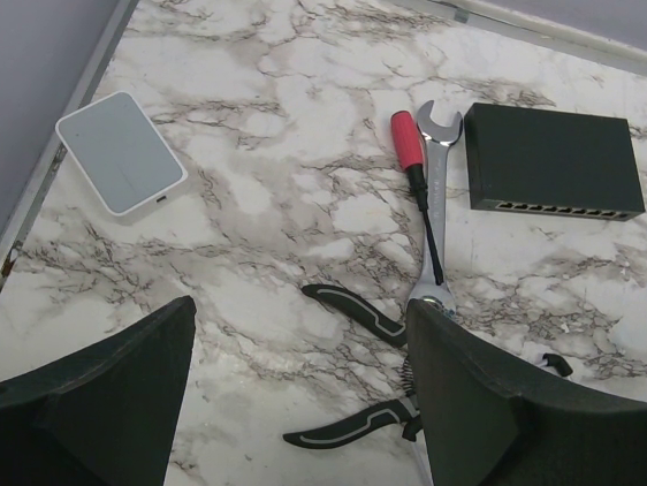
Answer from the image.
Input: Let me know whether the surface at column 15, row 88 is farther from the camera than 160mm. Write 1 for yes and 0 for no.
Output: 1
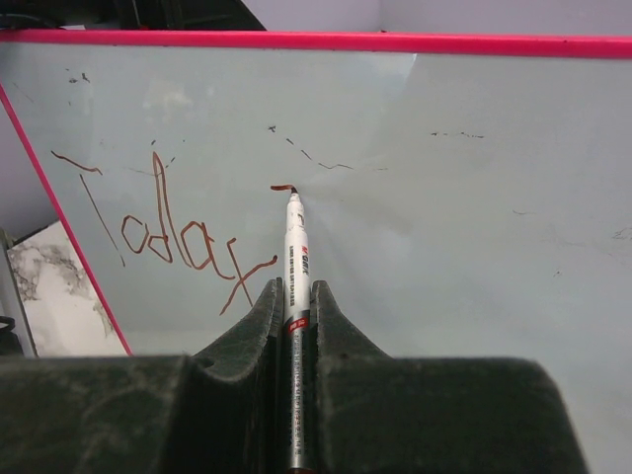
Input: Let me know whether the surface at column 378, row 197 is farther from the camera than 100mm. Write 1 for yes and 0 for no.
Output: 1
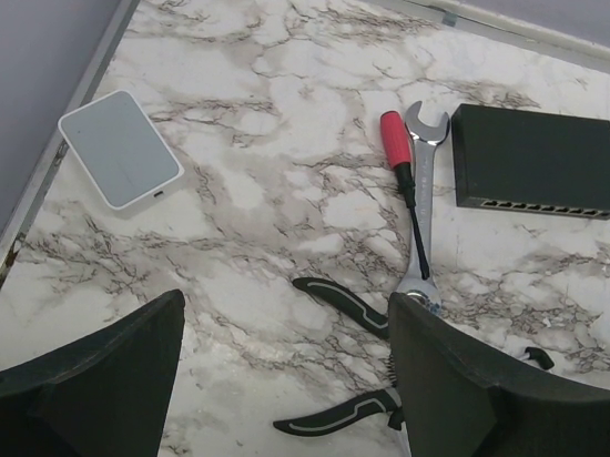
Input: Let me know whether the surface at column 489, row 335 is farther from the camera than 300mm. Write 1 for yes and 0 for no.
Output: 1
